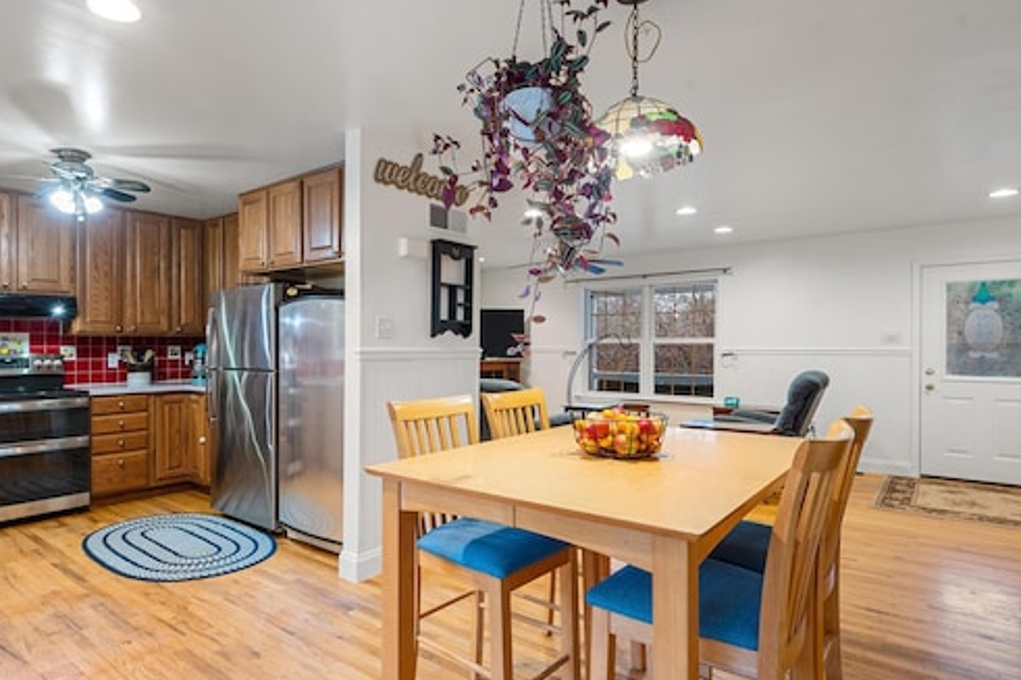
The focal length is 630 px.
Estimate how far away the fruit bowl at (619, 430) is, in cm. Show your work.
Edge pixels: (573, 430), (665, 430)
Real size ≈ 28.2 cm
Size in the image = 665 − 573 = 92 px
Depth = focal length × real size ÷ size in the image = 630 × 28.2 ÷ 92 = 193.1 cm
